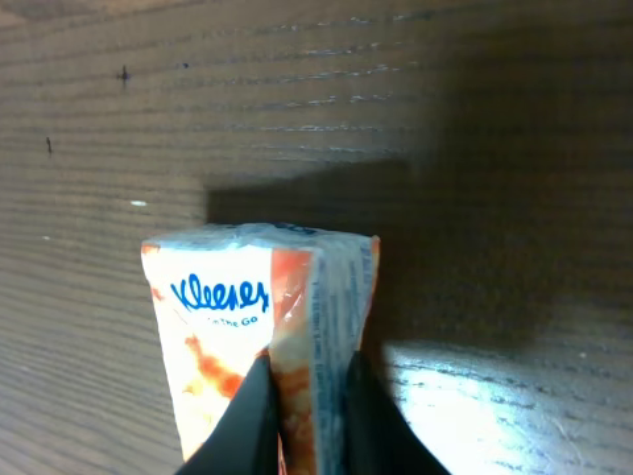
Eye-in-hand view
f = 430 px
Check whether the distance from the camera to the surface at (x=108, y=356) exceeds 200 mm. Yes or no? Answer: No.
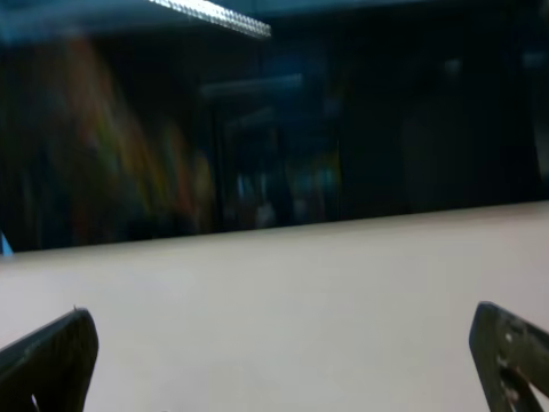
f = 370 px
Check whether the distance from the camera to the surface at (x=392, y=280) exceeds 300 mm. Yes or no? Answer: Yes.
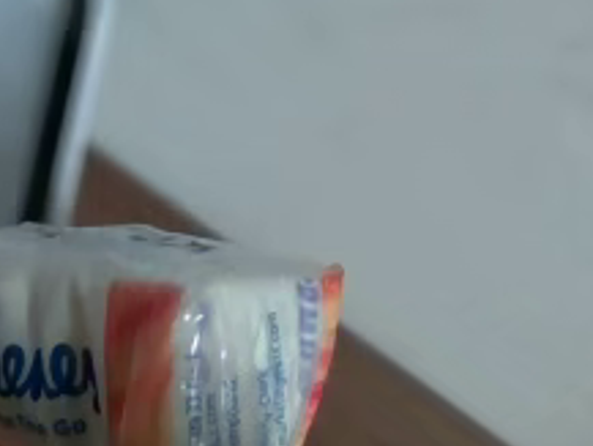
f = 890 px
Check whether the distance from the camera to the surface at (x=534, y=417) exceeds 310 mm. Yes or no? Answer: Yes.
